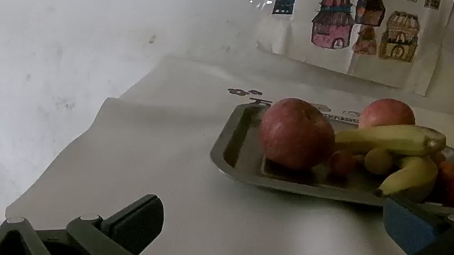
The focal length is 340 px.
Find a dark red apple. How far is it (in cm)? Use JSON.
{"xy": [296, 135], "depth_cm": 29.3}
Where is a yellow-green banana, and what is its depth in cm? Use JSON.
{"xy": [404, 140], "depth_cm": 31.1}
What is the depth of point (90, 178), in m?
0.241
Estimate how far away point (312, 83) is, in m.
0.658
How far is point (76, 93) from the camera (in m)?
0.666
